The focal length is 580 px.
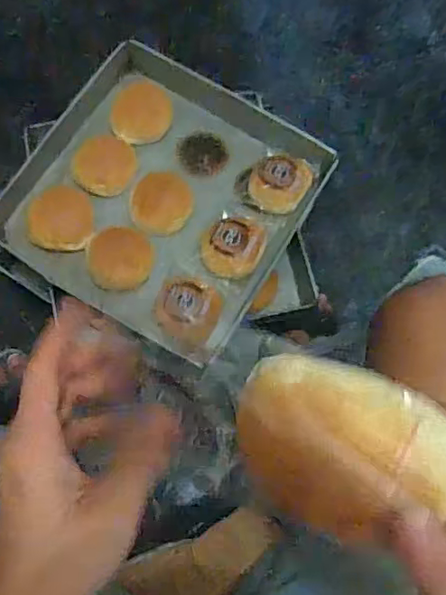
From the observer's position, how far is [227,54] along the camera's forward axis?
128.8 cm

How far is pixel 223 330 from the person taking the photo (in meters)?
0.868

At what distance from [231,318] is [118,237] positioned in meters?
0.223

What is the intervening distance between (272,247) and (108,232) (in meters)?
0.260

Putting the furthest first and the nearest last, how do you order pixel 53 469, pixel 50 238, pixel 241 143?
pixel 241 143 > pixel 50 238 > pixel 53 469

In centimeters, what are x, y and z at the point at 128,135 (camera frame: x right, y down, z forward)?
(-16.3, -27.0, 98.1)

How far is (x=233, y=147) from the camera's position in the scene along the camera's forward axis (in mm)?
988

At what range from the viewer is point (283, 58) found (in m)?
1.264

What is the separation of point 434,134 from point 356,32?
265 millimetres

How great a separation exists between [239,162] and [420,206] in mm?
424

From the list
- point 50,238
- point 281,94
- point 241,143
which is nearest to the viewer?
point 50,238

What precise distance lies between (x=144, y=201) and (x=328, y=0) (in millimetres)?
645

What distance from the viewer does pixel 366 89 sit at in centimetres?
119.9

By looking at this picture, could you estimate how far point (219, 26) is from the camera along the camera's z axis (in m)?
1.287

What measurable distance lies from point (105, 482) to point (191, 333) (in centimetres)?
55.5

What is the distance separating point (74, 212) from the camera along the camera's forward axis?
0.891 m

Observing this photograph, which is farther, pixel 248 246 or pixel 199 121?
pixel 199 121

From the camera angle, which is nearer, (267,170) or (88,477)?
(88,477)

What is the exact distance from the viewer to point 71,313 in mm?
333

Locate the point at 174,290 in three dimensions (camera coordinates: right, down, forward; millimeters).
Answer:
(-73, -9, 840)

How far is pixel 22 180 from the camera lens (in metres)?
0.900

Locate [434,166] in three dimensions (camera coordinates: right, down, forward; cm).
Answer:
(40.4, -25.0, 117.8)

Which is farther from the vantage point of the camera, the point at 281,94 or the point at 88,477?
the point at 281,94
